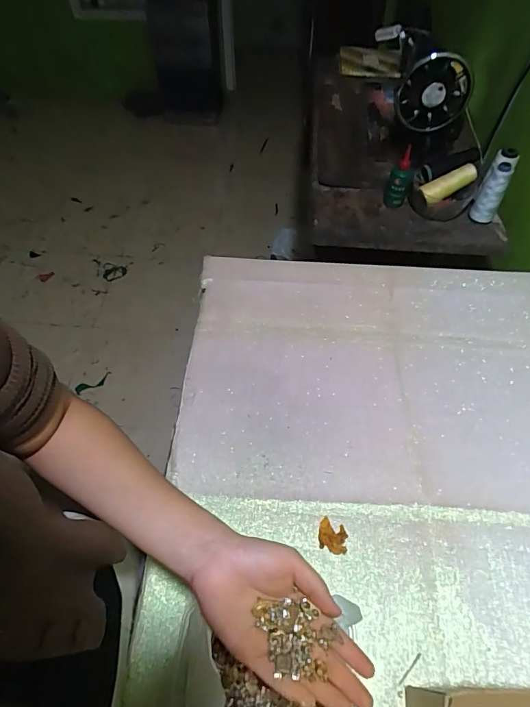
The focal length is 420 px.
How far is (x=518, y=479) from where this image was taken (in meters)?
0.534

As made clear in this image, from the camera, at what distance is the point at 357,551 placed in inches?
19.15

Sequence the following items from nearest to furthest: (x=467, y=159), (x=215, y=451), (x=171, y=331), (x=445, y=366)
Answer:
(x=215, y=451)
(x=445, y=366)
(x=467, y=159)
(x=171, y=331)

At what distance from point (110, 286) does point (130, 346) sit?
13.49 inches

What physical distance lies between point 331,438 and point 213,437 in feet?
0.527

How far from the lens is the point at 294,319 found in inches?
26.99

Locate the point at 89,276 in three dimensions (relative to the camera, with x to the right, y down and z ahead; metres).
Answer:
(-0.729, -0.320, 1.732)

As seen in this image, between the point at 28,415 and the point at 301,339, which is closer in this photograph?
the point at 28,415

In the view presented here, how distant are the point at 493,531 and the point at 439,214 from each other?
0.577 meters

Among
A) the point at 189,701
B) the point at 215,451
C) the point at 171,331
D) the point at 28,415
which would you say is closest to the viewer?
the point at 28,415

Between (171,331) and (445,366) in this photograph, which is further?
(171,331)

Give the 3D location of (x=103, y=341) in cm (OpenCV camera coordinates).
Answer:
(-59.3, -4.4, 152.7)

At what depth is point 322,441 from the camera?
56.7 cm

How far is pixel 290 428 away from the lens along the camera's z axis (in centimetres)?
57.8

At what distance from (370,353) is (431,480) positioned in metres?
0.210

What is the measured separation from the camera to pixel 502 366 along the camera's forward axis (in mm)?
628

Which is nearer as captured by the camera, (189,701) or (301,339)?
(189,701)

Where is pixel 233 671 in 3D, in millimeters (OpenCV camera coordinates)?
(-30, 296, 389)

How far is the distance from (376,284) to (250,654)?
0.574m

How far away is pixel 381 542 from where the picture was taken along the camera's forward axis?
0.491 meters

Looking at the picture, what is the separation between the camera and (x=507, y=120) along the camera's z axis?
32.16 inches

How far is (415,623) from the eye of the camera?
44.5 cm

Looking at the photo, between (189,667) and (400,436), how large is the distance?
0.364 m
